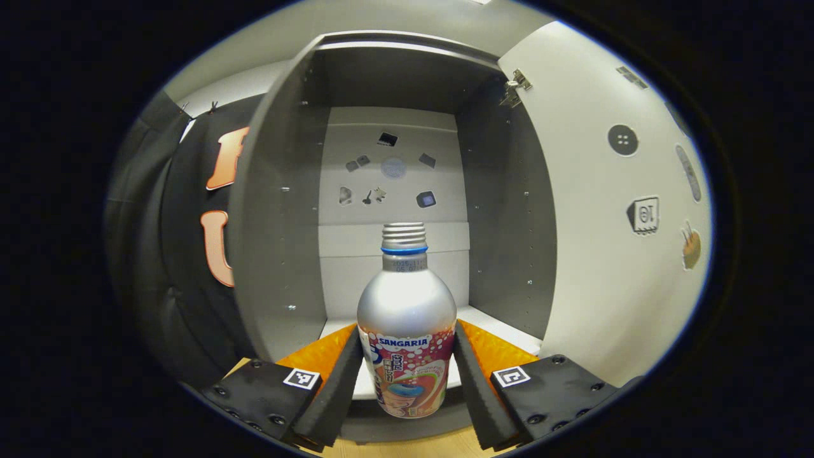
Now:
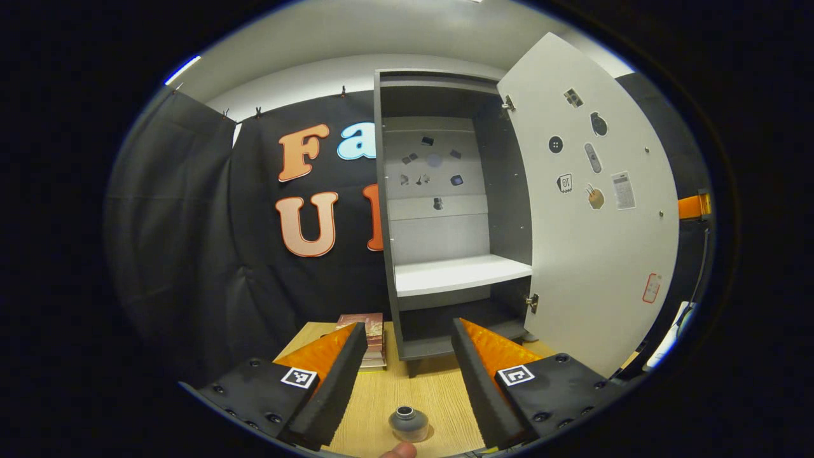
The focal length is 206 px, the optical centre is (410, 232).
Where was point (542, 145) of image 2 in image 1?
[593, 138]
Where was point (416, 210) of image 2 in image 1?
[360, 243]
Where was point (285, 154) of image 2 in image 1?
[220, 156]
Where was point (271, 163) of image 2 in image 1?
[206, 166]
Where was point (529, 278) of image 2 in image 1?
hidden
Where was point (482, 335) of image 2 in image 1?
on the gripper
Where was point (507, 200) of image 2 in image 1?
[507, 233]
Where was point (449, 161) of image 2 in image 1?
[416, 170]
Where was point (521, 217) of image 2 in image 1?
[531, 265]
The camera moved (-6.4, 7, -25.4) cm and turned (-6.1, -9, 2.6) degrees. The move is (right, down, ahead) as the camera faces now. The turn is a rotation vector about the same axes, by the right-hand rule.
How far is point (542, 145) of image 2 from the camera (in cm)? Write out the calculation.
Match in image 1: (593, 138)
Lens distortion: too large to triangulate
Depth ≈ 35.1 cm
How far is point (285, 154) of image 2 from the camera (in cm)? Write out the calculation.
Match in image 1: (220, 156)
Lens distortion: too large to triangulate
Depth ≈ 83.5 cm
